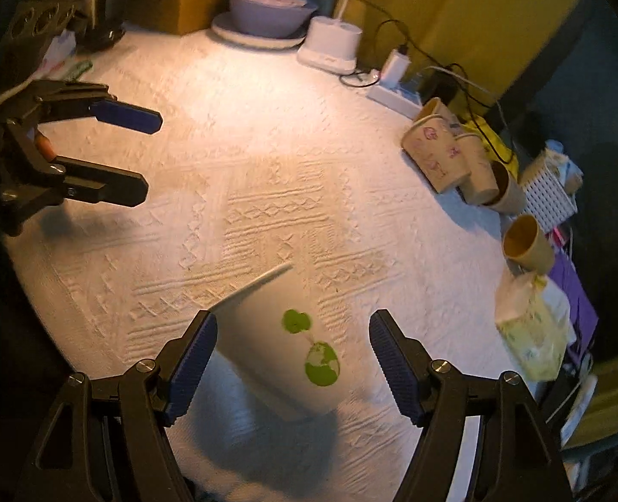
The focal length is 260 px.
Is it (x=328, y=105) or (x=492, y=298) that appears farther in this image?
(x=328, y=105)

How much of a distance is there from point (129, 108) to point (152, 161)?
74 millimetres

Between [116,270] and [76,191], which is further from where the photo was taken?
[116,270]

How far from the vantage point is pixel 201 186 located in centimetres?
21.3

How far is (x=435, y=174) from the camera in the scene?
0.280 meters

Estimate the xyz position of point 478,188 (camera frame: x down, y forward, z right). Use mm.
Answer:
(-78, 280, 218)

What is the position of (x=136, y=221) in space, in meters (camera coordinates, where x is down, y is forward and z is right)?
(-0.024, 0.182, -0.141)

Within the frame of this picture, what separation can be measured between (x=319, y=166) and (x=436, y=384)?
0.768ft

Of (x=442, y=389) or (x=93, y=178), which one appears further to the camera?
(x=93, y=178)

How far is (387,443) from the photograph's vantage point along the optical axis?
0.165 m

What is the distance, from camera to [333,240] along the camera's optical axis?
0.754 feet

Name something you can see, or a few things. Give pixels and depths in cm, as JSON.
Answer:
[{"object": "white textured tablecloth", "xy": [288, 186], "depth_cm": 24.0}]

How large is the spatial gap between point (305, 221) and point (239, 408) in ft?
0.526

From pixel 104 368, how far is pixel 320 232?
208 millimetres

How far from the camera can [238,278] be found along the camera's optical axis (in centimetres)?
19.1

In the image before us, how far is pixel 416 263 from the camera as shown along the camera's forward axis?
0.809 ft

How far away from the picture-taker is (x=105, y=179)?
0.301 feet

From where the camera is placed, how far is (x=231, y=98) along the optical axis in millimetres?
270
